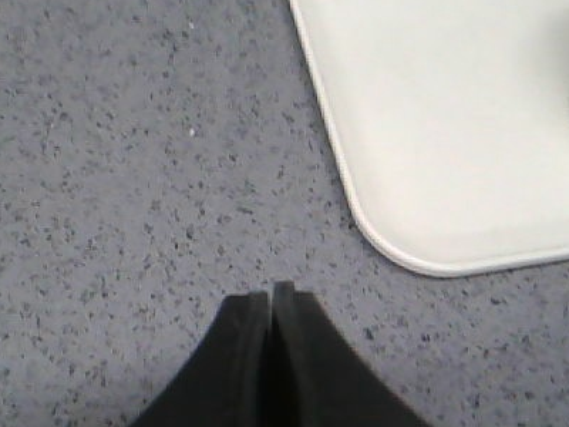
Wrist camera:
<question>Between the spot at (67, 316) and the spot at (542, 147), which is at greater depth?</question>
<answer>the spot at (542, 147)</answer>
<question>How far does the spot at (501, 353) lie from the point of view of this shot?</question>
<answer>0.25 metres</answer>
<question>Need depth of the spot at (505, 308) from the camera.</question>
<answer>0.26 metres</answer>
<question>distance from camera to the spot at (140, 123)?</question>
<answer>0.29 metres</answer>
<question>How far off is the spot at (307, 256) from whoever took this picture?</question>
<answer>0.26 metres</answer>
<question>Report the depth value at the spot at (478, 137).</question>
<answer>0.30 metres</answer>
